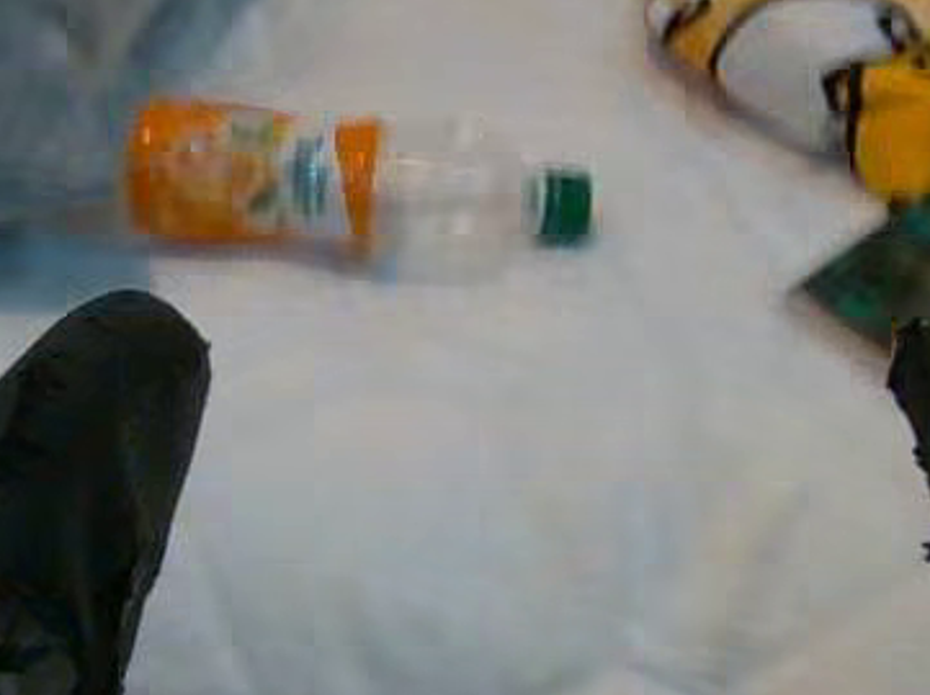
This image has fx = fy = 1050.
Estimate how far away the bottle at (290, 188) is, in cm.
39.9
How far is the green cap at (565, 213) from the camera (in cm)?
42.0
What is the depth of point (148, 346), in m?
0.092
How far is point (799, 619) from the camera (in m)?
0.320
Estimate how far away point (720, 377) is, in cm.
37.6
